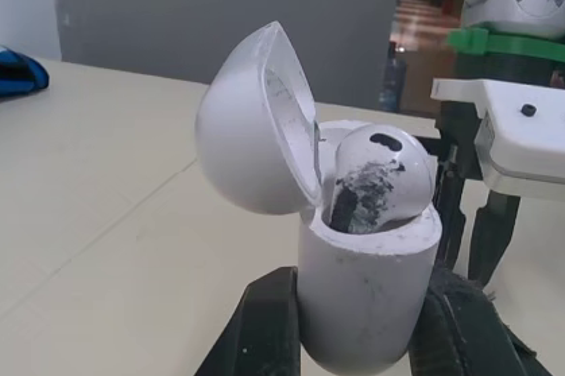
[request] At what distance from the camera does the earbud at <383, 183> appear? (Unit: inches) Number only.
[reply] 2.8
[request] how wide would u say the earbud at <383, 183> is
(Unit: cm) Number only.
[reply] 1.3
